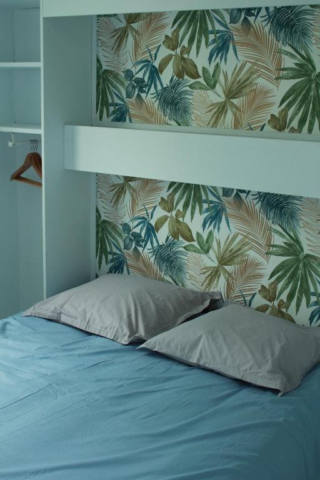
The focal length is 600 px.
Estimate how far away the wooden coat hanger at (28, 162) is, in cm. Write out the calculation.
Endpoints: (33, 139), (33, 186)
Real span ~ 25.7 cm
Span in pixels = 186 - 139 = 47 px
Depth = focal length * real span / span in pixels = 600 * 25.7 / 47 = 328.1 cm
